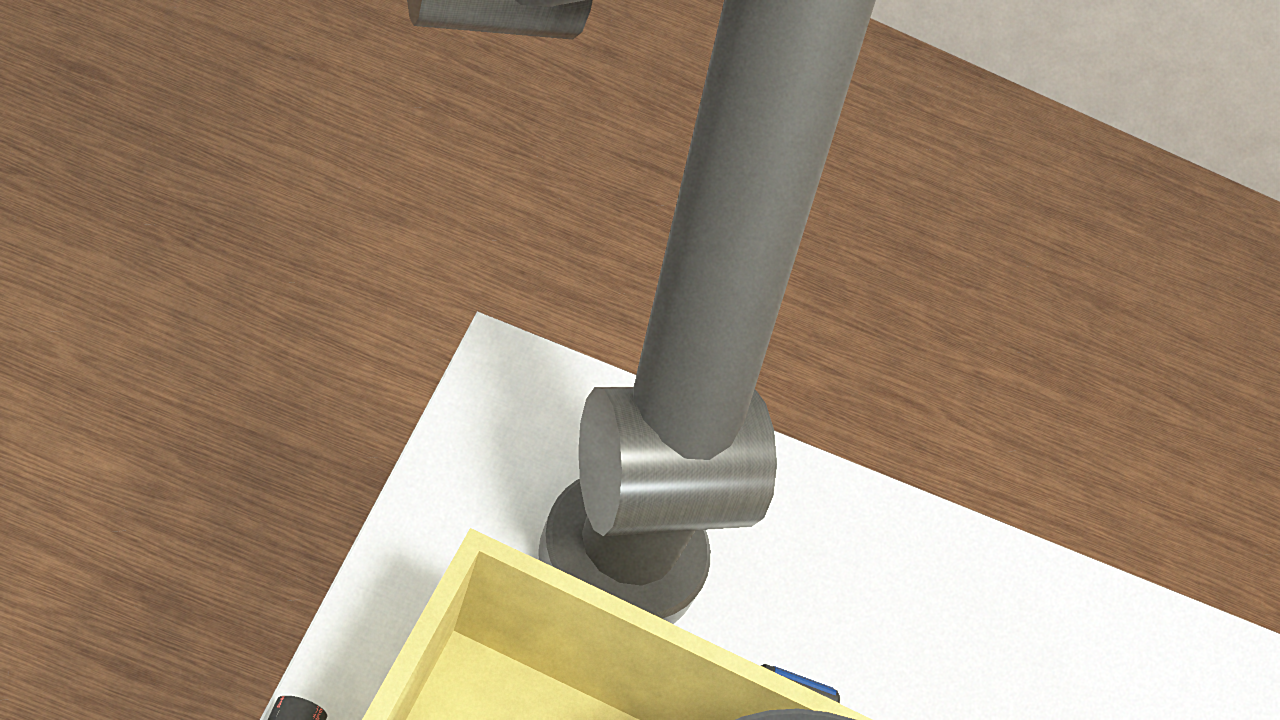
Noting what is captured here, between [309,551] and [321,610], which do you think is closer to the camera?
[321,610]

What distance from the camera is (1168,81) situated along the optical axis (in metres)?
2.907

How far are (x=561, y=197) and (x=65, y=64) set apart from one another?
98.7 cm

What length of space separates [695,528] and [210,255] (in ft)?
5.060

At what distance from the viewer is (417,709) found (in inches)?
29.27

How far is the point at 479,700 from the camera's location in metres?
0.758

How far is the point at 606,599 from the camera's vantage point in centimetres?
69.6

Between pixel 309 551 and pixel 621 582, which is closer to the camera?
pixel 621 582

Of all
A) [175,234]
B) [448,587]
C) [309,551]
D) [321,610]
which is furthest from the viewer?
[175,234]

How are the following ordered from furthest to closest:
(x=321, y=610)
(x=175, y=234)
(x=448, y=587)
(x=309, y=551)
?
(x=175, y=234)
(x=309, y=551)
(x=321, y=610)
(x=448, y=587)

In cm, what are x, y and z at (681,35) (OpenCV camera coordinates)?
(10.1, -79.2, 278.5)

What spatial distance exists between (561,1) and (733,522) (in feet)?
1.107

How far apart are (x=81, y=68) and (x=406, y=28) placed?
26.43 inches

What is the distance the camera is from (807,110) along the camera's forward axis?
0.566 meters

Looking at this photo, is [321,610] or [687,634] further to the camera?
[321,610]

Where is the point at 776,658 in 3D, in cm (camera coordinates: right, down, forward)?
(10.0, 21.9, 83.7)

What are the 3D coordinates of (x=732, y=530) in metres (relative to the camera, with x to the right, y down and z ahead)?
(0.072, 0.134, 0.894)

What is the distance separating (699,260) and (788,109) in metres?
0.099

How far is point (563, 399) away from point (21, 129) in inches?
64.24

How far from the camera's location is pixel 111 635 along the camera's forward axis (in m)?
1.584

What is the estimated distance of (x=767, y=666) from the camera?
811 mm

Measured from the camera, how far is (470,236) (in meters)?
2.207

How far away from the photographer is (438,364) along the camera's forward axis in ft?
6.578
